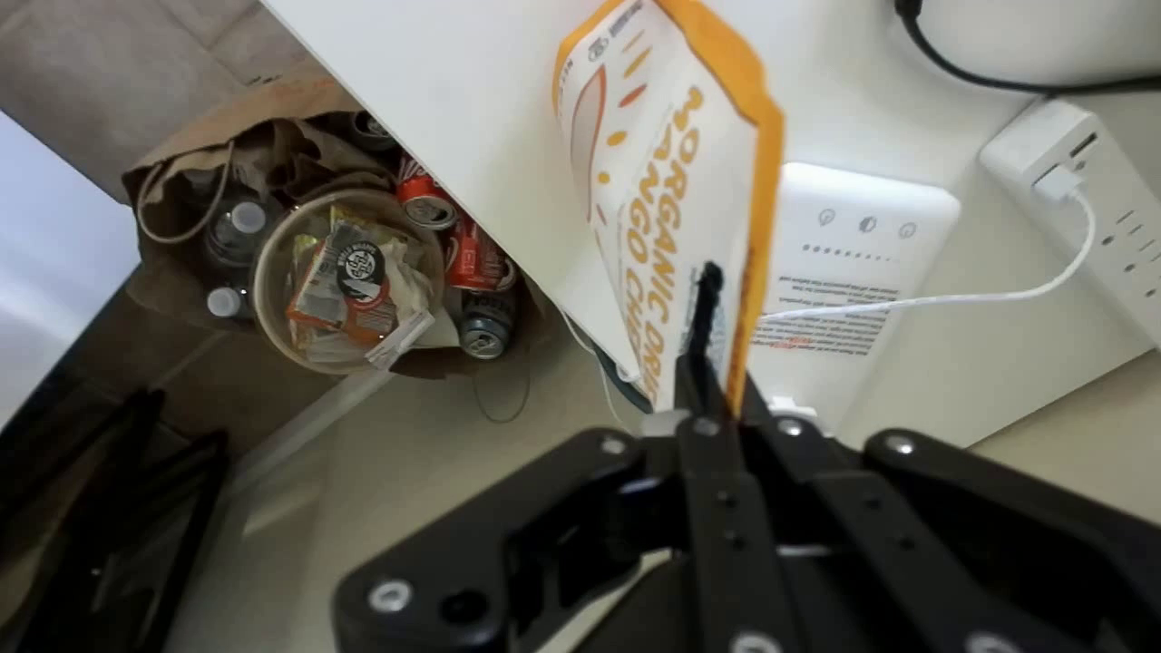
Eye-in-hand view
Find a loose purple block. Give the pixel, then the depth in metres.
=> No loose purple block in this image
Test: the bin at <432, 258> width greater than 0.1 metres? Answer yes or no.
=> Yes
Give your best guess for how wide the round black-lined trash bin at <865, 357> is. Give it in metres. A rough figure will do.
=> Not in this picture
